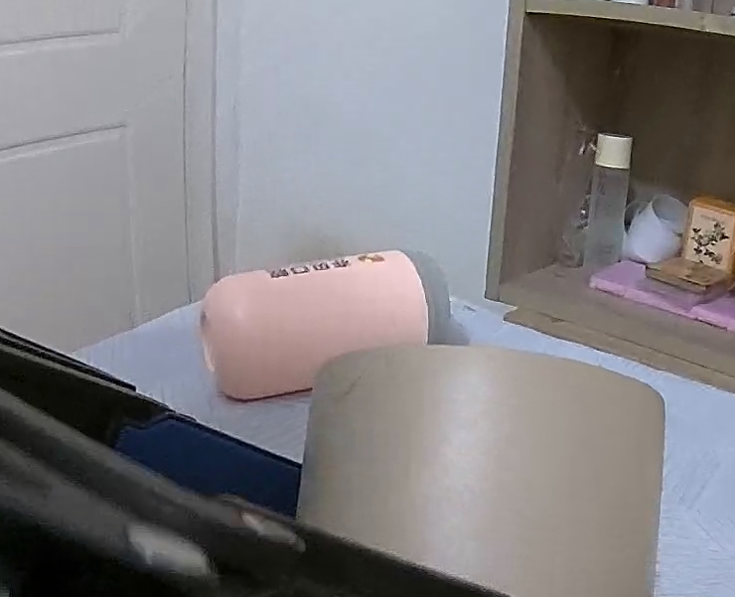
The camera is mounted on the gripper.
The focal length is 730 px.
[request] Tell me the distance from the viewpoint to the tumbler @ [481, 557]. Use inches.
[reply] 4.1 inches
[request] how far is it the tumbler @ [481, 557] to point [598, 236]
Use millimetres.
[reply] 814 millimetres
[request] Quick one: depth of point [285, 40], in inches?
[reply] 55.6 inches
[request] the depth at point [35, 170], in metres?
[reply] 1.263 metres
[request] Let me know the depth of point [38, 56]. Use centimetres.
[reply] 120.1 centimetres
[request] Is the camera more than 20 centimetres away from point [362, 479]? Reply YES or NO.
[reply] NO
